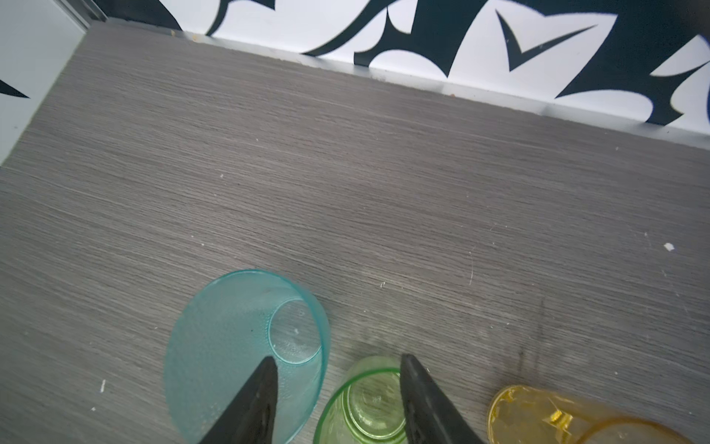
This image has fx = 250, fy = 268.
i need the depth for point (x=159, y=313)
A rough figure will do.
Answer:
The camera sees point (x=159, y=313) at a depth of 0.24 m.
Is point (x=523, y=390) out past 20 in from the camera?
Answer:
No
